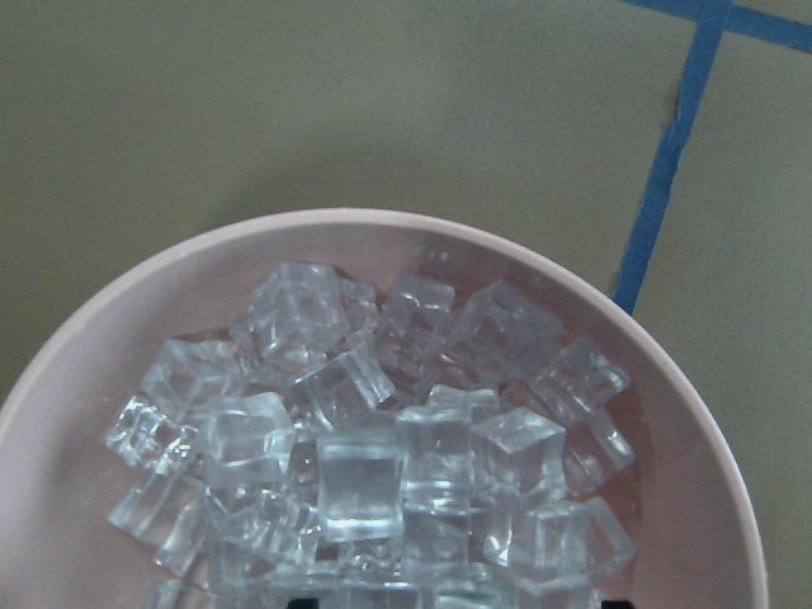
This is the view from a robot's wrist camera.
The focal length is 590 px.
> From this photo, how wide is the ice near 359,459? Report lengths in cm. Tell me briefly.
I'd say 2.2 cm.
> what is distance of the ice near 359,459 to the camera
Report lengths in cm. Tell me briefly.
Roughly 16.2 cm.
